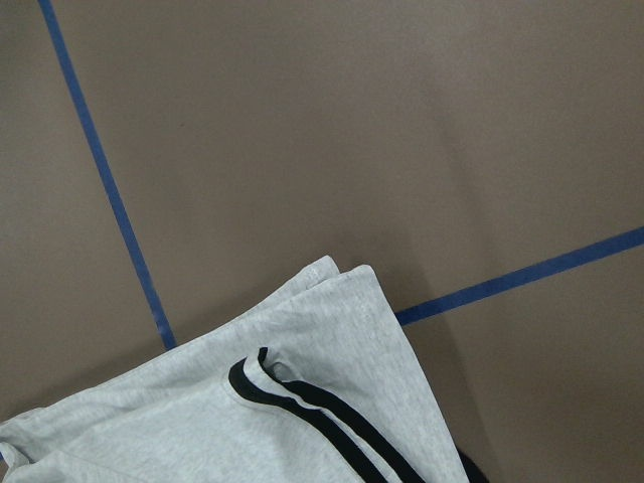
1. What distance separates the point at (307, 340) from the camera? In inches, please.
11.9 inches.
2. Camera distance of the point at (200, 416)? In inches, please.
12.0 inches.
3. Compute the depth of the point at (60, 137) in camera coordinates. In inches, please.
14.4 inches.
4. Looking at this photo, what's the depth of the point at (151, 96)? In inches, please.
13.6 inches.
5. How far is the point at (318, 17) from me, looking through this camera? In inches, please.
12.5 inches.
